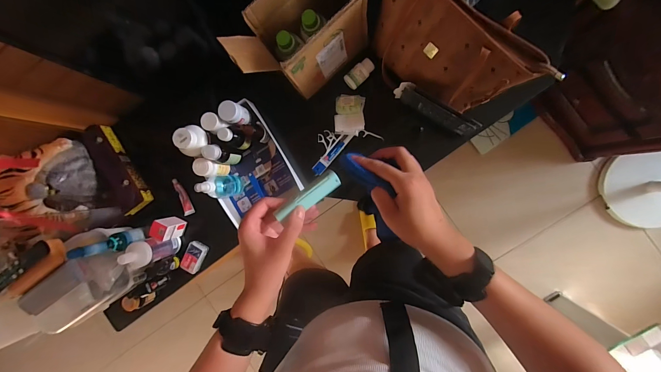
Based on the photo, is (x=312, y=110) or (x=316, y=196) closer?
(x=316, y=196)

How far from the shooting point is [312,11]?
21.17 inches

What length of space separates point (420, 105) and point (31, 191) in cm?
89.0

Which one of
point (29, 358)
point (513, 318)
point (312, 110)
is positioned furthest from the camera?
point (29, 358)

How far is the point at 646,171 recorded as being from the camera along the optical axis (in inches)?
39.23

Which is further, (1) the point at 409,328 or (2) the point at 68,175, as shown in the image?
(2) the point at 68,175

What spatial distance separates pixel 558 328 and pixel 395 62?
552 mm

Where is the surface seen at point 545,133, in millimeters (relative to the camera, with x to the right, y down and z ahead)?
(831, -204, 1092)

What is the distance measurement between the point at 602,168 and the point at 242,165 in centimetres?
129.5

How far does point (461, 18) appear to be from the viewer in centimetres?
48.7

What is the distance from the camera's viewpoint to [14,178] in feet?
1.965

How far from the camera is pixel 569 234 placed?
1.138 meters

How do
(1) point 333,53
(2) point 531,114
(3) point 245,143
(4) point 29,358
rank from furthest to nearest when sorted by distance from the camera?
(4) point 29,358
(2) point 531,114
(3) point 245,143
(1) point 333,53

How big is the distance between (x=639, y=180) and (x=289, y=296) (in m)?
1.283

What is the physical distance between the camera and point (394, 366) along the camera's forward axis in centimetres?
30.0

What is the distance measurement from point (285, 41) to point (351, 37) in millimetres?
159

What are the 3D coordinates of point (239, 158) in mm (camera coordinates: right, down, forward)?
(-237, -70, 735)

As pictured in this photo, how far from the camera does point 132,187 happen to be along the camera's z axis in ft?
2.445

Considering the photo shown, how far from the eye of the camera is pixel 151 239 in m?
0.702

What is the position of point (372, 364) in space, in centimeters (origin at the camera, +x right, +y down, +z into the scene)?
(4.6, 19.5, 30.9)

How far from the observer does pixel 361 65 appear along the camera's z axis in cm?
67.5

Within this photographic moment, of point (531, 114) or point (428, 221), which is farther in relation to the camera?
point (531, 114)

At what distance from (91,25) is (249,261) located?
2.973 ft
